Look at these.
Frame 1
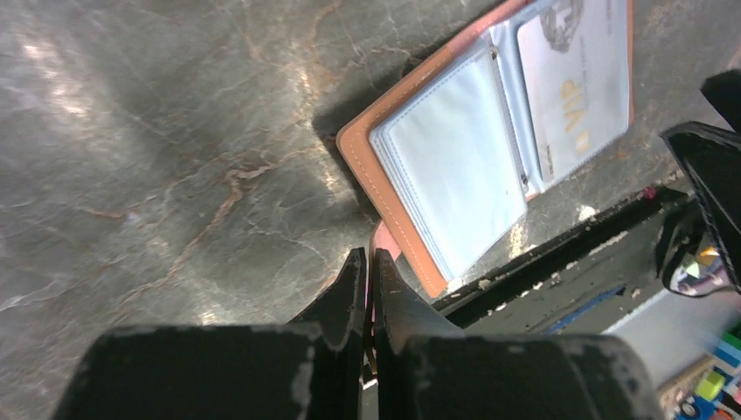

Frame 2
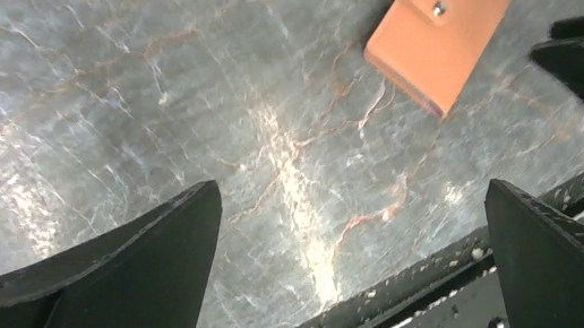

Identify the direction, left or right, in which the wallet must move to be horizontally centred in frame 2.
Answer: left
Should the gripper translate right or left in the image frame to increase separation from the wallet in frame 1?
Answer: left
